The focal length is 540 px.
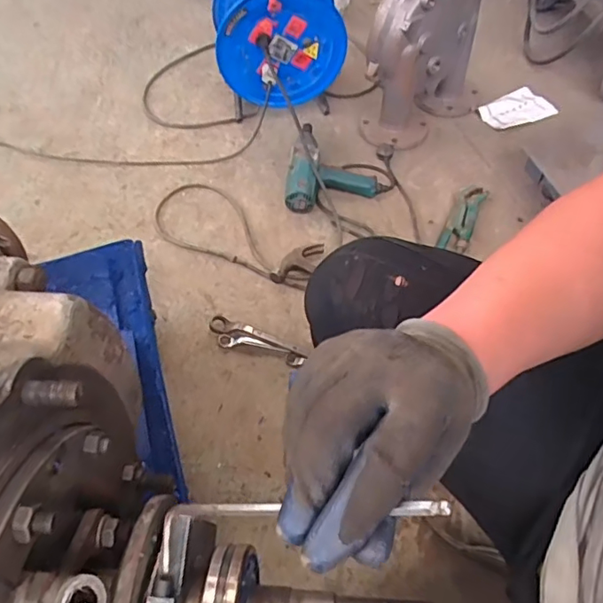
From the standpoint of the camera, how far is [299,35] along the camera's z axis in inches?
47.11

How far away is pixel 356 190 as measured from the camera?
121.7cm

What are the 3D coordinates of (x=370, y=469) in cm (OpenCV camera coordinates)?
(3.1, 7.6, 24.6)

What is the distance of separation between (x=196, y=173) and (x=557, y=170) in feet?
2.636

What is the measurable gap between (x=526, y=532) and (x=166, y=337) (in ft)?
2.369

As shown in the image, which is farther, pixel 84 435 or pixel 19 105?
pixel 19 105

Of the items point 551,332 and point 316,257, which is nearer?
point 551,332

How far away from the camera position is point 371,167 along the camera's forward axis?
1283 mm

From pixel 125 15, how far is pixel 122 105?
0.412 m

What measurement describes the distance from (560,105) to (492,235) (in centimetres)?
52.9

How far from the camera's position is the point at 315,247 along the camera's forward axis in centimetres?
111.4

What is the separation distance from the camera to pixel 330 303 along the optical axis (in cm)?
51.7

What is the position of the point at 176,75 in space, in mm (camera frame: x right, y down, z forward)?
(-365, -657, 1526)

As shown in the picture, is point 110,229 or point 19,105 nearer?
point 110,229

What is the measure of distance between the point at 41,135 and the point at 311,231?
0.771 m

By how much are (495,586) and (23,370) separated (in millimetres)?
723

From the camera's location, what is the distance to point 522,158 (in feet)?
4.149

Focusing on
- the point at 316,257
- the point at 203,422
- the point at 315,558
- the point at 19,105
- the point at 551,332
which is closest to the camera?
the point at 315,558

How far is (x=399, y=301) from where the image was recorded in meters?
0.493

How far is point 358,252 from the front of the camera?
52.2 cm

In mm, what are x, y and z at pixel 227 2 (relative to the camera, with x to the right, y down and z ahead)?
(-179, -723, 1262)

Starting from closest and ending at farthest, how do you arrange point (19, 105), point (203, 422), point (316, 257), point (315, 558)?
1. point (315, 558)
2. point (203, 422)
3. point (316, 257)
4. point (19, 105)

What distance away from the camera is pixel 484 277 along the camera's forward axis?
38.0 centimetres
